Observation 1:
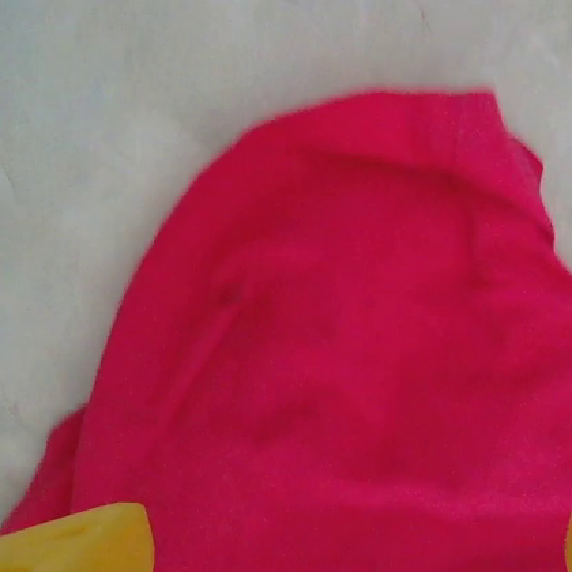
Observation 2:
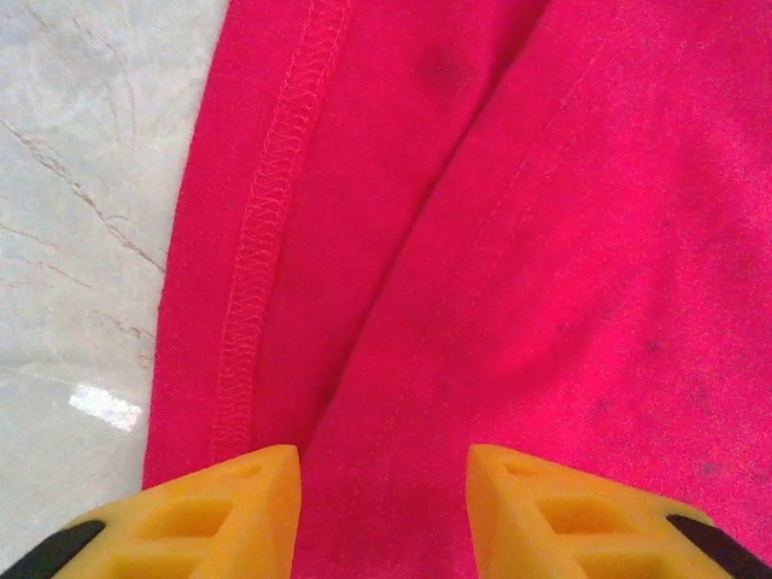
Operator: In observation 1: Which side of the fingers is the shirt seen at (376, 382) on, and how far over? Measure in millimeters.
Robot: 10 mm right
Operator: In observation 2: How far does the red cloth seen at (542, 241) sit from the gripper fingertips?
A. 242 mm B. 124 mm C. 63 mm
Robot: C
